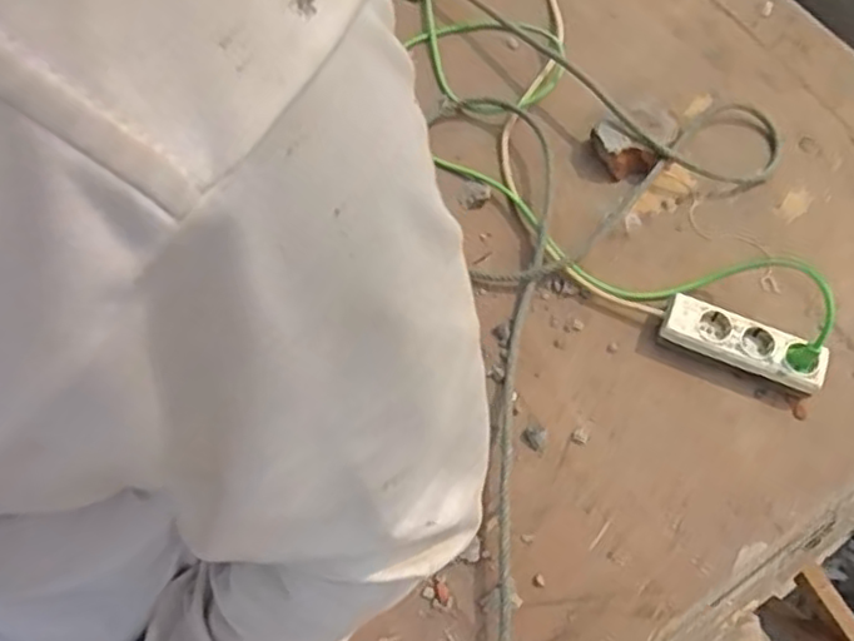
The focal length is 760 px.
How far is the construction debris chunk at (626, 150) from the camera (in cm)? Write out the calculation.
Edge pixels: (591, 129), (648, 172)
True size ≈ 9.5 cm
Size in pixels = √((648 − 591)² + (172 − 129)²) = 71 px
Depth = focal length × true size ÷ size in pixels = 760 × 9.5 ÷ 71 = 101.7 cm
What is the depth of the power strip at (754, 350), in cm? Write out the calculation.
Edge pixels: (664, 314), (825, 375)
True size ≈ 20.7 cm
Size in pixels = √((825 − 664)² + (375 − 314)²) = 172 px
Depth = focal length × true size ÷ size in pixels = 760 × 20.7 ÷ 172 = 91.5 cm
